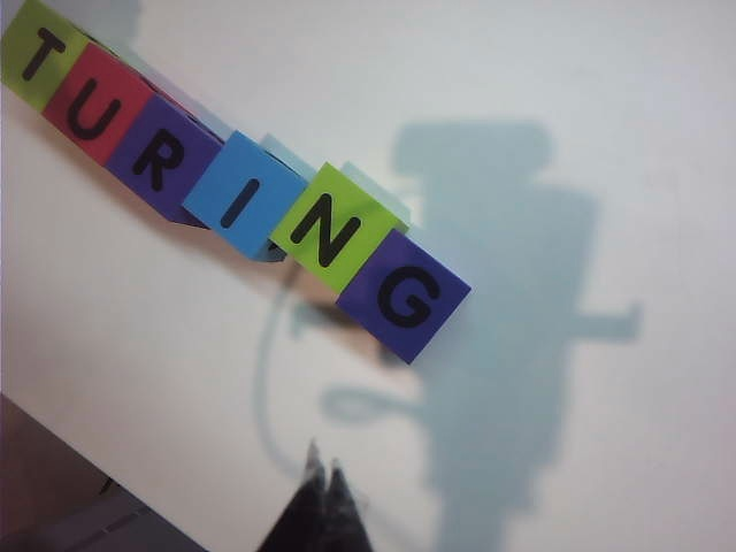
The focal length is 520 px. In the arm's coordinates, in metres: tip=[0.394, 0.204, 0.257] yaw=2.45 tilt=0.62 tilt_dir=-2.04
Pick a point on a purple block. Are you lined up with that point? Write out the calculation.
Purple block: pixel (403, 296)
Spot straight below the gripper: (421, 357)
Gap right in the image ≈ -0.006 m
Gap up in the image ≈ 0.035 m
Image right, in the arm's axes = (cos(yaw), sin(yaw)) = (cos(2.45), sin(2.45)) = (-0.770, 0.638)
Image up, in the arm's axes = (-sin(yaw), cos(yaw)) = (-0.638, -0.770)
Move = gap right · image right + gap up · image up = -0.006 · (-0.770, 0.638) + 0.035 · (-0.638, -0.770) = (-0.018, -0.031) m
New position = tip + move = (0.394, 0.204) + (-0.018, -0.031) = (0.376, 0.173) m
Distance to move = √((-0.018)² + (-0.031)²) = 0.036 m
Lined up (within 0.02 m)? 0.036 ≥ 0.02, so no
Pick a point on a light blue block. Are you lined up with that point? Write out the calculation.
Light blue block: pixel (246, 190)
Spot straight below the gripper: (421, 357)
Gap right in the image ≈ -0.089 m
Gap up in the image ≈ 0.090 m
Image right, in the arm's axes = (cos(yaw), sin(yaw)) = (cos(2.45), sin(2.45)) = (-0.770, 0.638)
Image up, in the arm's axes = (-sin(yaw), cos(yaw)) = (-0.638, -0.770)
Move = gap right · image right + gap up · image up = -0.089 · (-0.770, 0.638) + 0.090 · (-0.638, -0.770) = (0.011, -0.126) m
New position = tip + move = (0.394, 0.204) + (0.011, -0.126) = (0.405, 0.078) m
Distance to move = √(0.011² + (-0.126)²) = 0.126 m
Lined up (within 0.02 m)? 0.126 ≥ 0.02, so no
